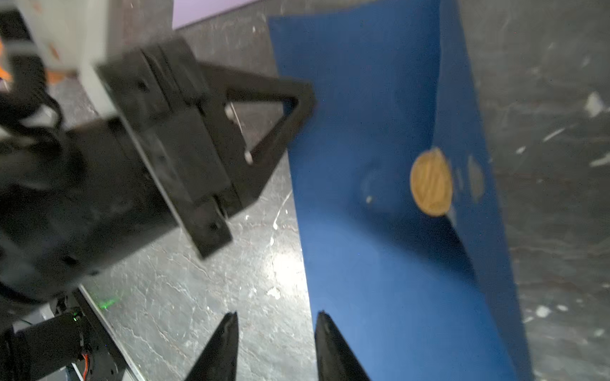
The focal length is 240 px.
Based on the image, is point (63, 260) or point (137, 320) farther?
point (137, 320)

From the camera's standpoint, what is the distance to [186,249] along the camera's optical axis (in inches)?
8.96

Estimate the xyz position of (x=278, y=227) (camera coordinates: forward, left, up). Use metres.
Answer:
(0.187, 0.022, -0.027)

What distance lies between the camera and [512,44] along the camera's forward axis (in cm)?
13.4

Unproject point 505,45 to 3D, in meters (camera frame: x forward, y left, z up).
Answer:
(0.135, -0.102, 0.070)

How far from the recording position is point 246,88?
11.2 centimetres

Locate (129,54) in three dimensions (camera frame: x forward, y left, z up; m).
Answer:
(0.067, 0.054, 0.039)

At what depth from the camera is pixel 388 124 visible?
6.07 inches

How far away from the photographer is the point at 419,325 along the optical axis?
0.497ft

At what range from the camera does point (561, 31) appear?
0.419 ft

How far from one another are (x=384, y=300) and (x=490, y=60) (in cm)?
14.0

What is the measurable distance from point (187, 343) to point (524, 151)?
296mm

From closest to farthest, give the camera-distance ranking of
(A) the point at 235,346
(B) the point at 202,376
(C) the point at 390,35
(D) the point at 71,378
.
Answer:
(B) the point at 202,376 → (A) the point at 235,346 → (C) the point at 390,35 → (D) the point at 71,378

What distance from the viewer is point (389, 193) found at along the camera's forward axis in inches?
6.11

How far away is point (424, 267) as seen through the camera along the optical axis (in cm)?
15.0

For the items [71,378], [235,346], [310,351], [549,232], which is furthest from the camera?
[71,378]

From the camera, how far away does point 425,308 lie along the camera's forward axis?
0.492ft

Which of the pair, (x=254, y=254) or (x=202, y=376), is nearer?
(x=202, y=376)

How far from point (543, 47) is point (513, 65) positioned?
0.040 feet

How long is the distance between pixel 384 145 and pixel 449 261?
7.2 cm

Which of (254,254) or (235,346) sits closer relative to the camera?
(235,346)

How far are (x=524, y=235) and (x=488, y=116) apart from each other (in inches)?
2.35

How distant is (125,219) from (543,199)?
18.8 centimetres
